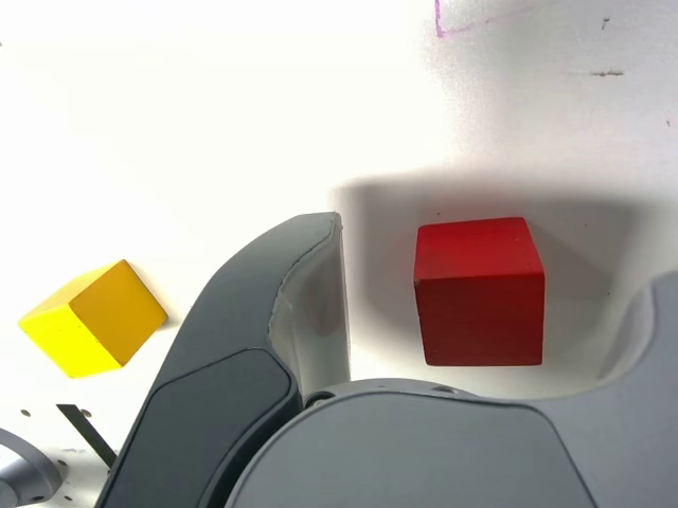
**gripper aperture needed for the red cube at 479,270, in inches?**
1.6 in

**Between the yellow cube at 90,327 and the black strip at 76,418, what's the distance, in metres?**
0.179 m

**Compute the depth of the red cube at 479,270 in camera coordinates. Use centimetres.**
13.3 cm

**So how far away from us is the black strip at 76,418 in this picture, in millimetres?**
314 mm

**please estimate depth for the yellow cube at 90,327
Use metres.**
0.188 m

